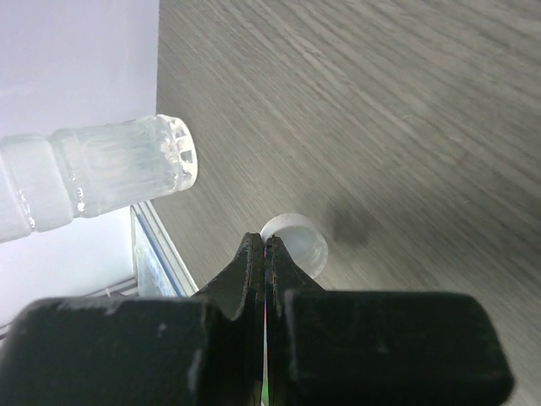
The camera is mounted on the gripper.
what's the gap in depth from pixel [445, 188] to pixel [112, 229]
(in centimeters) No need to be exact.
37 centimeters
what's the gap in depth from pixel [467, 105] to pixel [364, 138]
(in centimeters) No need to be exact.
3 centimeters
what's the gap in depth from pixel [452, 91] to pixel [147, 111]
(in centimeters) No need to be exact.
22 centimeters
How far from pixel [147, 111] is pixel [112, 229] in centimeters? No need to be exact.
23 centimeters
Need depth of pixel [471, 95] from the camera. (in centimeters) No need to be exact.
10 centimeters
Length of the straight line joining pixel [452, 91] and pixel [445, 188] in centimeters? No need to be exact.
3 centimeters
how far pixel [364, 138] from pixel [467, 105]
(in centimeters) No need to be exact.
4 centimeters
